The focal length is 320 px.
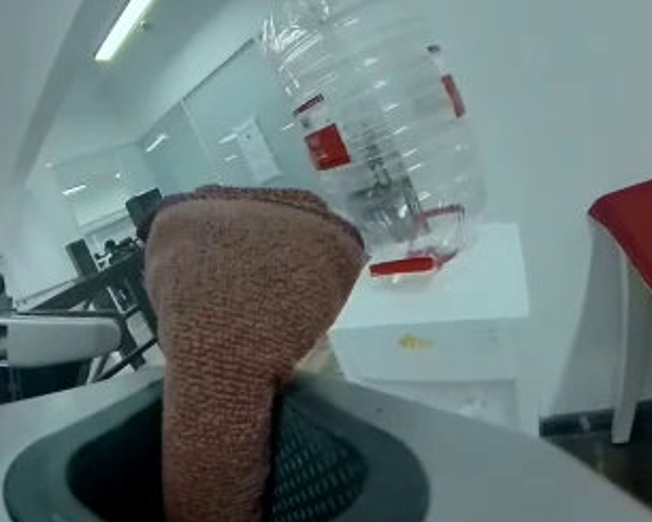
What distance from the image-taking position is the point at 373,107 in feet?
1.242

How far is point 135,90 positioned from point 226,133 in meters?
1.521

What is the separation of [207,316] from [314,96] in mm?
392

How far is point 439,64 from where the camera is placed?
1.274ft

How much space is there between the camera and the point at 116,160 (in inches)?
145.15

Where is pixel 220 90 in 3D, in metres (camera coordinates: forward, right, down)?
(3.013, -1.059, -1.837)

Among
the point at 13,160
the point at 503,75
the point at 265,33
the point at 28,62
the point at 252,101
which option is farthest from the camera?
the point at 252,101

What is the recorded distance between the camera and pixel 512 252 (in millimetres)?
500

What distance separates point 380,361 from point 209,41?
3.460m

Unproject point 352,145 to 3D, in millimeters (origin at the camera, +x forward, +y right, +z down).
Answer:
(408, 39, -146)

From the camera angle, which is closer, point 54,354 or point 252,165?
point 54,354

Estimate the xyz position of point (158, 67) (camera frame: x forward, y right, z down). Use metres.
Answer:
(2.973, -1.861, -2.287)

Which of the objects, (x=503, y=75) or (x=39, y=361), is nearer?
(x=39, y=361)

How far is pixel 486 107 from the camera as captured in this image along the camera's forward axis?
2.192ft

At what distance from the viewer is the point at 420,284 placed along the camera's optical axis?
51.2 cm

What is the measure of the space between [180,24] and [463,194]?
3.654 metres

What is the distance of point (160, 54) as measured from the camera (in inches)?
112.62

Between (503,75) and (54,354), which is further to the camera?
(503,75)

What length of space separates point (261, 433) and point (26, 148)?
3.053m

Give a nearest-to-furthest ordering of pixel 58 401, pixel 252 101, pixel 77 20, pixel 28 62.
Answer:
pixel 58 401
pixel 77 20
pixel 28 62
pixel 252 101

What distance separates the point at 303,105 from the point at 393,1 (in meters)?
0.182

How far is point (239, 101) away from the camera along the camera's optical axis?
301.5cm

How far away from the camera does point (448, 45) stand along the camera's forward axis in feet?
2.057
